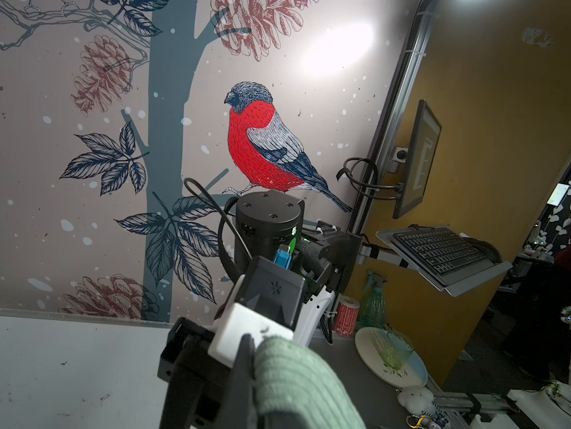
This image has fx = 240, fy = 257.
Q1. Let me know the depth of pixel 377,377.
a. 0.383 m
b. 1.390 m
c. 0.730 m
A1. c

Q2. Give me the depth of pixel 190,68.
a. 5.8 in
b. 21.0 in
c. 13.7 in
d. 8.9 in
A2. b

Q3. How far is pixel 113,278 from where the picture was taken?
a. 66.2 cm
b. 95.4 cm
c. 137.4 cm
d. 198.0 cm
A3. a

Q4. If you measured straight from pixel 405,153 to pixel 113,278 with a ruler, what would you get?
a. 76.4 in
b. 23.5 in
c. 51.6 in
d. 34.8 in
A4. d

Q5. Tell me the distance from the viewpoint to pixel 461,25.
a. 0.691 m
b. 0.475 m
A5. a

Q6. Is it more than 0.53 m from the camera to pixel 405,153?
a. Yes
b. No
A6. a

